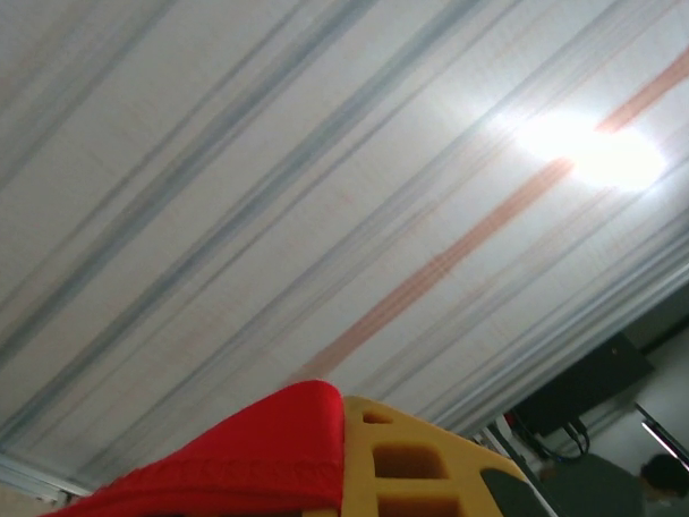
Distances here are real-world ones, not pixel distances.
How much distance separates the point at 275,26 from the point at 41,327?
404 mm

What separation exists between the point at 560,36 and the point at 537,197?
0.595 feet

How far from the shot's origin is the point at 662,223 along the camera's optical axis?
620 mm

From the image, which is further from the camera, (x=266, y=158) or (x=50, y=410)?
(x=50, y=410)

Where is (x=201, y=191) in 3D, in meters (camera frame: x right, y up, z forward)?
(-0.148, 0.070, 0.452)

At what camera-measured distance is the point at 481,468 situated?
2.48 inches

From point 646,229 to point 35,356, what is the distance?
0.798 m

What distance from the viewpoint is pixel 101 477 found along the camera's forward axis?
23.46 inches

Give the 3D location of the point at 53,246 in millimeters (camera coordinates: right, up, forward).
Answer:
(-298, 12, 442)

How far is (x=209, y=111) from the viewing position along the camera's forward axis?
1.377 feet

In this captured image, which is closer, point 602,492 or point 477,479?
point 477,479

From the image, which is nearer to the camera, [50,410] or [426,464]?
[426,464]

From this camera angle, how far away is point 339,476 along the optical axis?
0.201 ft

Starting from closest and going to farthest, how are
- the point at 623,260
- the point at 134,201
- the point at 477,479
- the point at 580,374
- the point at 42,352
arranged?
the point at 477,479 → the point at 134,201 → the point at 42,352 → the point at 623,260 → the point at 580,374

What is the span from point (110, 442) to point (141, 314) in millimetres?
208

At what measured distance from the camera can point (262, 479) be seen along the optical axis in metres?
0.062

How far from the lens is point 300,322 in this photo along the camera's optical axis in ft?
1.825

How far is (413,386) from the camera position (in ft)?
2.153

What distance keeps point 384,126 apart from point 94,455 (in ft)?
1.837

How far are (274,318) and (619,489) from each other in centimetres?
236.2

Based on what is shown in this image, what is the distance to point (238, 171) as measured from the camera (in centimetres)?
45.2

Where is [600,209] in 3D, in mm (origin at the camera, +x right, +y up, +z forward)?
(336, 65, 583)

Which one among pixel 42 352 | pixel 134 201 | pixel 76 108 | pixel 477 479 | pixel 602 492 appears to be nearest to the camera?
pixel 477 479
